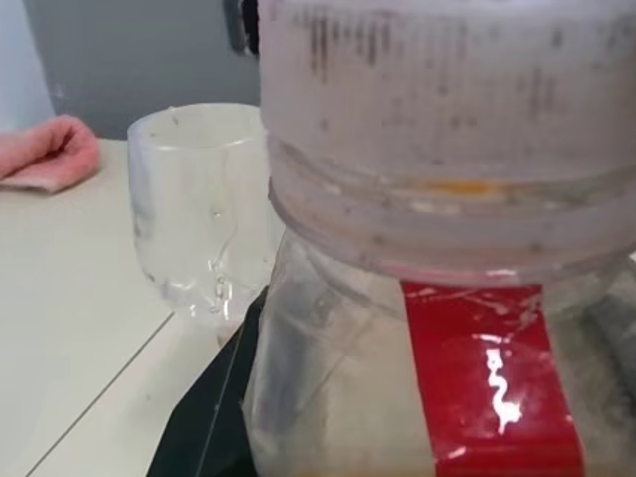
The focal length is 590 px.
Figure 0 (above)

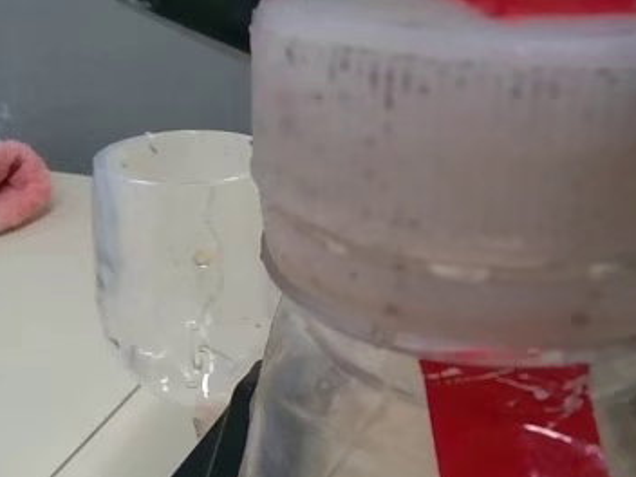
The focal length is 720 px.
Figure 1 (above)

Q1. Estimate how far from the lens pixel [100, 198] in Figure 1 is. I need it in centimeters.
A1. 23.3 centimetres

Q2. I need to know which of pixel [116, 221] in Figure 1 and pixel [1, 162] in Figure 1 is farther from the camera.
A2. Pixel [1, 162] in Figure 1

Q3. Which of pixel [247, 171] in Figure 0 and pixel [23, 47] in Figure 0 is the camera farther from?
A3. Pixel [23, 47] in Figure 0

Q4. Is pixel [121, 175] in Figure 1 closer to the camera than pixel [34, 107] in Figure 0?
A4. Yes

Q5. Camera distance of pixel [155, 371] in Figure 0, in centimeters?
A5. 37.9 centimetres

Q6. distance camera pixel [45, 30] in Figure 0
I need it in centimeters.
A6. 83.2 centimetres

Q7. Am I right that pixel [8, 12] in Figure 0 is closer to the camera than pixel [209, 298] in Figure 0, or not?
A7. No

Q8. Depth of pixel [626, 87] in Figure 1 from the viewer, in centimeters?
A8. 5.7 centimetres

